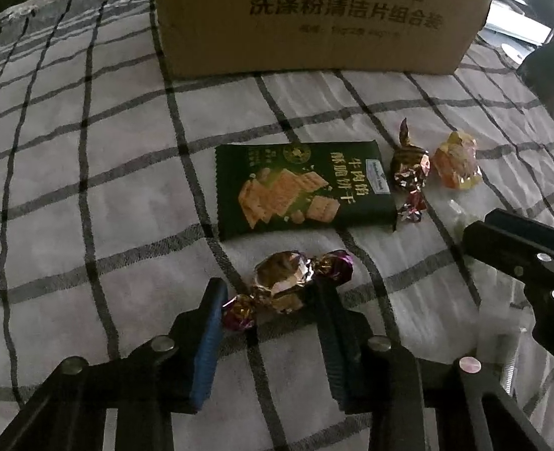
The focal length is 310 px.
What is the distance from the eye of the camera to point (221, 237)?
13.7 cm

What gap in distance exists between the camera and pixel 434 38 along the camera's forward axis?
0.17m

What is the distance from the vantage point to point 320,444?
0.332 feet

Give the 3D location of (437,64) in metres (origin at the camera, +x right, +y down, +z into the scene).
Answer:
(0.129, -0.126, 0.197)

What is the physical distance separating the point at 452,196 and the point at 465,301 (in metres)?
0.06

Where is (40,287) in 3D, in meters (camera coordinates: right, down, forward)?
(-0.115, 0.032, 0.116)

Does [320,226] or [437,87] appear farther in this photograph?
[437,87]

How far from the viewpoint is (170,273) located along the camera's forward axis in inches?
5.02

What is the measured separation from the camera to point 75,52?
0.20 metres

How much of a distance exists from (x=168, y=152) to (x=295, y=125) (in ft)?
0.24

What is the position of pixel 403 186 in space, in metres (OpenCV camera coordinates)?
(0.064, -0.019, 0.147)

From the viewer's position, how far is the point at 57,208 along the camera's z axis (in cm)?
13.5

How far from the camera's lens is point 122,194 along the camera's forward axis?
0.14 metres

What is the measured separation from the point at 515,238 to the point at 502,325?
0.04 meters

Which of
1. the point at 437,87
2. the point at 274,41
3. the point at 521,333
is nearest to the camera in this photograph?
the point at 521,333

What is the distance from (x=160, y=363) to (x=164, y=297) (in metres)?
0.06

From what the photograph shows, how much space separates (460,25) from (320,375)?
238 millimetres

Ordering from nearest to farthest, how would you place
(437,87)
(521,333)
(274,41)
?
(521,333) < (274,41) < (437,87)

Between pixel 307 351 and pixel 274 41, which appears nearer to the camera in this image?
pixel 307 351

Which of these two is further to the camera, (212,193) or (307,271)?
(212,193)

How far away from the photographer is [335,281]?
122mm

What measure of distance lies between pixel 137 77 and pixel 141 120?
47 mm

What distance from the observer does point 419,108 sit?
0.621 ft
